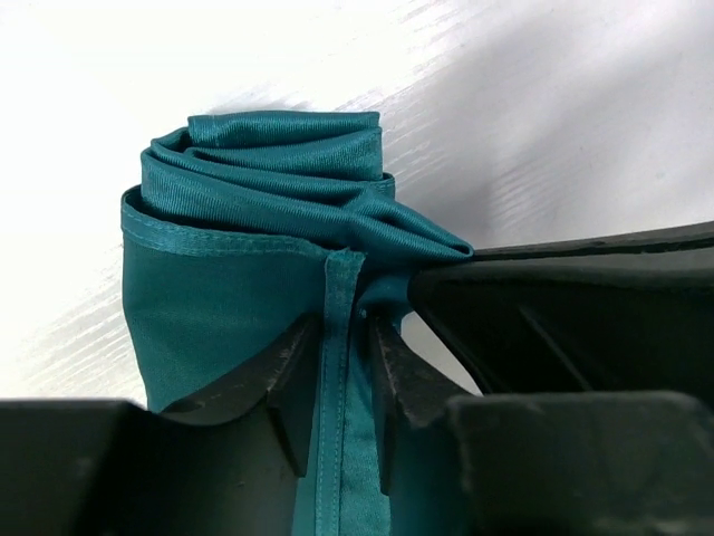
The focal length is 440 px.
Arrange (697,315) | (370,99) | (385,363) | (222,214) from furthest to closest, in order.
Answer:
(370,99), (222,214), (385,363), (697,315)

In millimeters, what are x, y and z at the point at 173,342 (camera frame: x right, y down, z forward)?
(-58, 21, 134)

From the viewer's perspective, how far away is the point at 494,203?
0.160 meters

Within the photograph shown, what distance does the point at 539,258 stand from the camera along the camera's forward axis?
0.352 ft

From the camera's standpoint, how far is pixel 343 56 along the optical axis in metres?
0.134

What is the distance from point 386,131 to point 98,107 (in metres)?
0.086

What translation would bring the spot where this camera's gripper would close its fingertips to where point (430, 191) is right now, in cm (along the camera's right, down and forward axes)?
(3.0, -4.5, 0.4)

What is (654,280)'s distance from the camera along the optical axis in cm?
7.1

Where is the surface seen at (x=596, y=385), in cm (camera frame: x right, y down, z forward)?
(4.5, 2.1, 8.2)

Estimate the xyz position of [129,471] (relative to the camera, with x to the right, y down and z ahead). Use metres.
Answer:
(-0.020, 0.017, 0.038)

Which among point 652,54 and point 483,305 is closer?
point 483,305

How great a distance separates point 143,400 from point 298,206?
93 millimetres

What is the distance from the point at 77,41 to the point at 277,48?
0.054 meters

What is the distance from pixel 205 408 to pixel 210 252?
0.060 meters

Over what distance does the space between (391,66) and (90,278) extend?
0.382 ft

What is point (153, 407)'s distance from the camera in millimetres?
144

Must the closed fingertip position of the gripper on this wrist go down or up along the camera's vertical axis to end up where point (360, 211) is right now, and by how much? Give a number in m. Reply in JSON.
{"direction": "up", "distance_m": 0.034}

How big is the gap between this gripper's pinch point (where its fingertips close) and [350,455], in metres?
0.049

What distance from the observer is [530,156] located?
15.8cm

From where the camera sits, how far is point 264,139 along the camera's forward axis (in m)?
0.126

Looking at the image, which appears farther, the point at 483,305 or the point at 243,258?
the point at 243,258

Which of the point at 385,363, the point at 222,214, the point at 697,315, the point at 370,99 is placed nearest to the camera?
the point at 697,315

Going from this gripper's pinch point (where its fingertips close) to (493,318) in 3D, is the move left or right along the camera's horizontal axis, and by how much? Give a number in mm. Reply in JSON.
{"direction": "right", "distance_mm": 36}

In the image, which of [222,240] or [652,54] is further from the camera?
[652,54]

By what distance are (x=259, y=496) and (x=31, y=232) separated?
112 mm

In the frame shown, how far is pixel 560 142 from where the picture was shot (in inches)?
6.26

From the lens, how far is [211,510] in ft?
0.188
